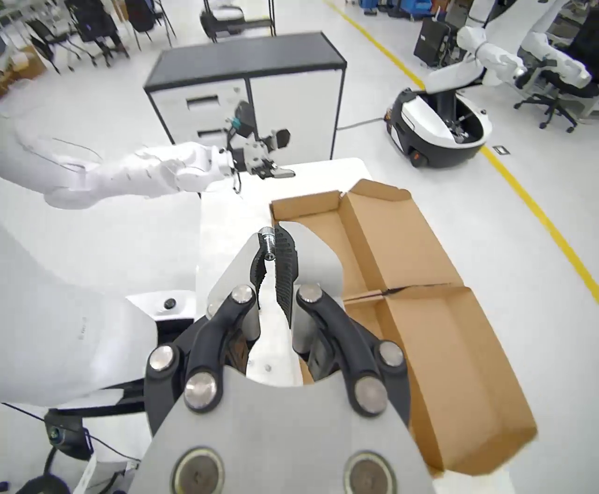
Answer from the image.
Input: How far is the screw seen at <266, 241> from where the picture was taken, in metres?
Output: About 0.123 m
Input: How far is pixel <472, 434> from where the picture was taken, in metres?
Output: About 0.380 m
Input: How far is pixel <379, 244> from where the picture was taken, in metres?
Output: About 0.584 m
